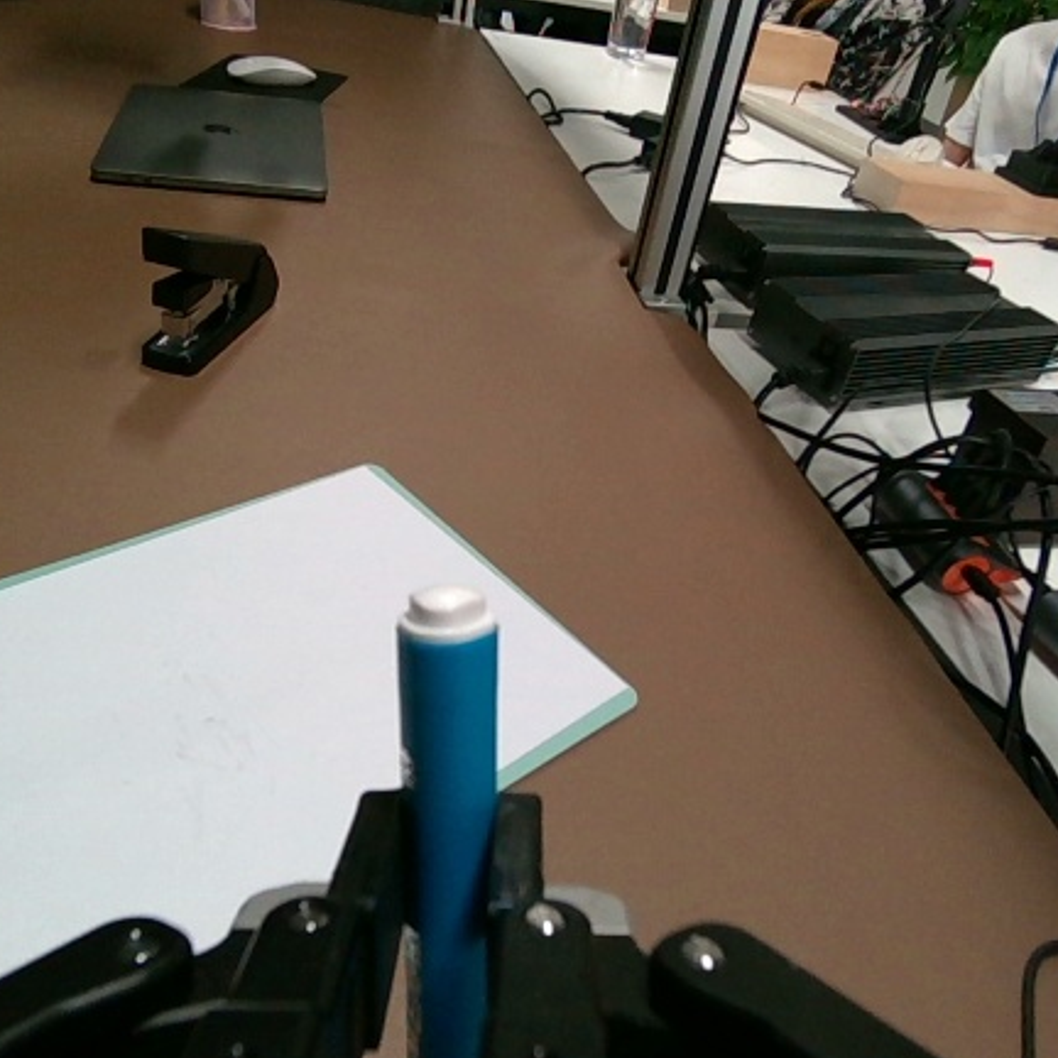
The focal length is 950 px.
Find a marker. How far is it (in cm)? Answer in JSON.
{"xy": [449, 777], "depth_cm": 14.0}
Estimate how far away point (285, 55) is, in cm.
135.4
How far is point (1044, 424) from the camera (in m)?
0.588
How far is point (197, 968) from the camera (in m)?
0.115
